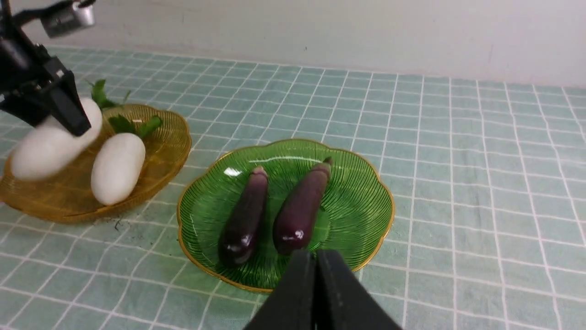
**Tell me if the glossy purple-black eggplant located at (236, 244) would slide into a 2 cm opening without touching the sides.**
No

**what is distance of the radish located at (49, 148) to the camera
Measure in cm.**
~52.5 cm

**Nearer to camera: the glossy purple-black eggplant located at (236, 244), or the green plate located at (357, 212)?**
The glossy purple-black eggplant

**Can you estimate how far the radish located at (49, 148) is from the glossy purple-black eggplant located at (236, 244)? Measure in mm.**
~281 mm

